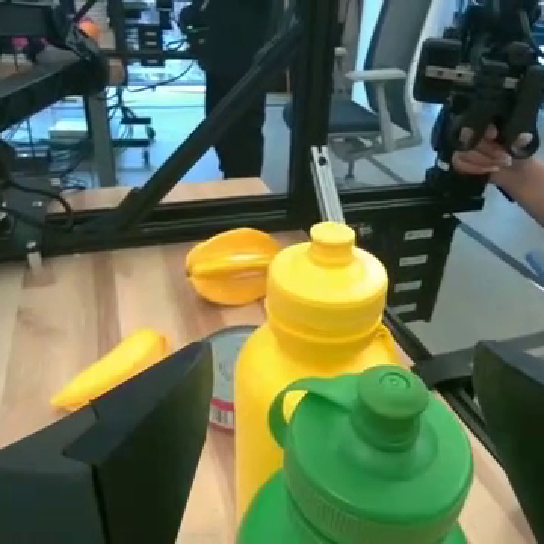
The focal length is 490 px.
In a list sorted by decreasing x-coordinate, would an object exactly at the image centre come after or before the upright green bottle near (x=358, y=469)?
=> after
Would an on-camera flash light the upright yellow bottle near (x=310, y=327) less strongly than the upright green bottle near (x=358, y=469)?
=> yes
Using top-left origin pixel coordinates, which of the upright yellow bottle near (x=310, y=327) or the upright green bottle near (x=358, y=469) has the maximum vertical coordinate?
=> the upright green bottle
